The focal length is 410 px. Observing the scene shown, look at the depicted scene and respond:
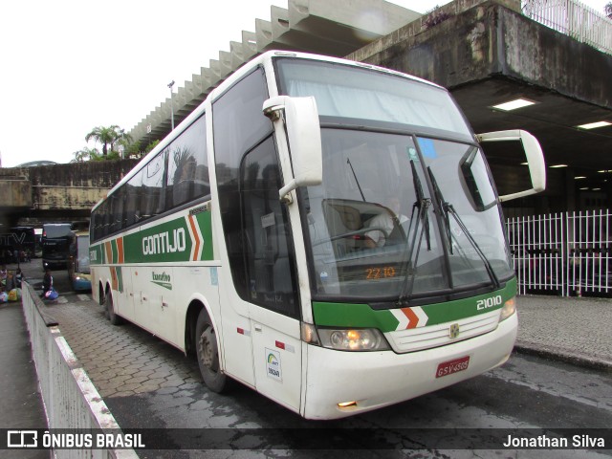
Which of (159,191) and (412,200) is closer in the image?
(412,200)

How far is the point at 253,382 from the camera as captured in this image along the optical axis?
3557mm

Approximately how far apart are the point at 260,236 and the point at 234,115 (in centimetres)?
128

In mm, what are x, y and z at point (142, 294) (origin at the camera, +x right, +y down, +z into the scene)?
(-2813, 1107, 7066)

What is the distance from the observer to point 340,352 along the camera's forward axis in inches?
110

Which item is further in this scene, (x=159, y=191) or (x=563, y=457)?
(x=159, y=191)

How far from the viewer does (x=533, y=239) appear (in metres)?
10.2

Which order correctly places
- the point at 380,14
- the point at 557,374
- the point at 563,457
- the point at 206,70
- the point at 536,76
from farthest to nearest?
the point at 206,70 → the point at 380,14 → the point at 536,76 → the point at 557,374 → the point at 563,457

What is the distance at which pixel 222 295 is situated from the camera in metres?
4.14

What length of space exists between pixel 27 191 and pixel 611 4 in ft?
105

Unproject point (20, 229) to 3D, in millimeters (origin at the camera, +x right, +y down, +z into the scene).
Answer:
(-24359, 41, 35156)

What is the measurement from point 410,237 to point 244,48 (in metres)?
29.2

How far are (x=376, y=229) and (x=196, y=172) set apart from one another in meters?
2.56

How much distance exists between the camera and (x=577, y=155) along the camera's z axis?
46.5 feet

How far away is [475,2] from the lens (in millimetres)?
7582

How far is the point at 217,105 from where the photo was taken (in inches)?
171

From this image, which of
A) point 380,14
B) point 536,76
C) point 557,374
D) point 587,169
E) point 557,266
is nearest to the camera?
point 557,374

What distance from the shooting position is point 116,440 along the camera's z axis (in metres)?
1.84

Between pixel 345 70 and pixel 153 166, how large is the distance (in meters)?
4.07

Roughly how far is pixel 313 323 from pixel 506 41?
21.4ft

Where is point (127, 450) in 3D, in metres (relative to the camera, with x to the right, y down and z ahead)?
(-0.76, 0.94, 1.75)

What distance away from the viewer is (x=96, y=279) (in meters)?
11.7
